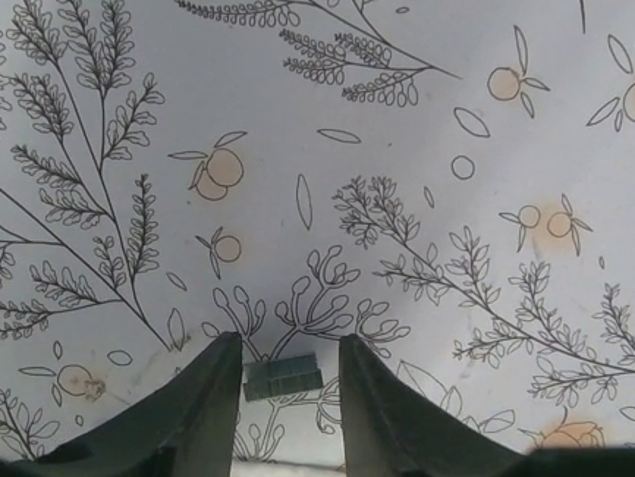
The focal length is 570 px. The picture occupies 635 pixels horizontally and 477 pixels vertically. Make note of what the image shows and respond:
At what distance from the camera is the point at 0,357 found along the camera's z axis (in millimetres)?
145

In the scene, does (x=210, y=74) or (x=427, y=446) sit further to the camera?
(x=210, y=74)

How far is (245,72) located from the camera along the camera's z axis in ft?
0.46

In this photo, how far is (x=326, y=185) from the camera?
5.76 inches

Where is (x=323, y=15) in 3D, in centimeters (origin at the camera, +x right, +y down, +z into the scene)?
(0.1, -5.3, 13.9)

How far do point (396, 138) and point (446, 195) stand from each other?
0.065 ft

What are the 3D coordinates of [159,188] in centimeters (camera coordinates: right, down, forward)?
(-3.9, -1.2, 14.2)

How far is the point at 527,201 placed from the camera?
0.15 m

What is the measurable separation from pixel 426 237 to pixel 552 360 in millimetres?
53

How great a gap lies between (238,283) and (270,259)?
11 millimetres

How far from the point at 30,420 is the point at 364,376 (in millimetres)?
98

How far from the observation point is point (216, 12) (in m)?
0.14

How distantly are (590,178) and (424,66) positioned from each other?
5.4 centimetres

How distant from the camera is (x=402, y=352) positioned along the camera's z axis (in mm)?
156

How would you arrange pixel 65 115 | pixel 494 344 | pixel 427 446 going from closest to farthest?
pixel 427 446 → pixel 65 115 → pixel 494 344

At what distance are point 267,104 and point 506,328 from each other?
0.09m

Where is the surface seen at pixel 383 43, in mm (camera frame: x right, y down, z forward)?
(16, -47, 142)

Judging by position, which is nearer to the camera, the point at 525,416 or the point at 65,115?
the point at 65,115

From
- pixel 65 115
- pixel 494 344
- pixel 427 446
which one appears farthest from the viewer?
pixel 494 344

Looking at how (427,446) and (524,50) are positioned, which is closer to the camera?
(427,446)

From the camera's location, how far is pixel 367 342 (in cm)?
15.5

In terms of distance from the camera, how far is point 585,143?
0.496 ft

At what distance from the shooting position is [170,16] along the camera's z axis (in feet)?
0.45
